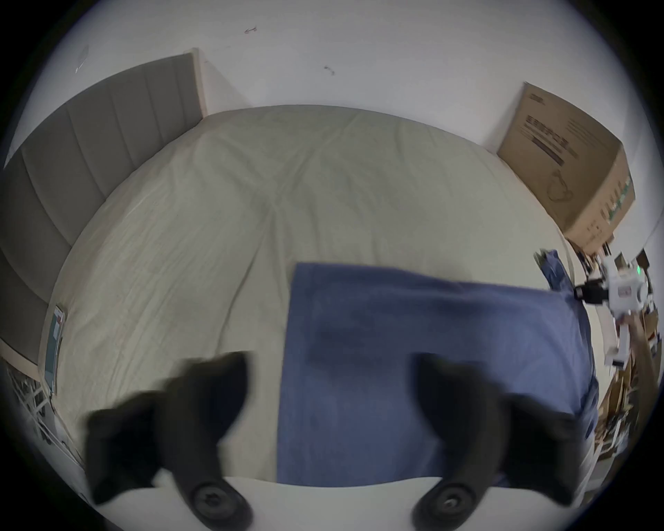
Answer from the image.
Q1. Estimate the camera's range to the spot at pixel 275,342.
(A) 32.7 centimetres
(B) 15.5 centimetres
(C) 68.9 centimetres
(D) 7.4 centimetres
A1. B

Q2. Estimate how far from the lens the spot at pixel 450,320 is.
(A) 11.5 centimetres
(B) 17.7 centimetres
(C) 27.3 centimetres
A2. B

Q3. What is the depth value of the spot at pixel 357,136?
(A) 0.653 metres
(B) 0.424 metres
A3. B

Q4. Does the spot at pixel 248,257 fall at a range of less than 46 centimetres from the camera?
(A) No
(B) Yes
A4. B

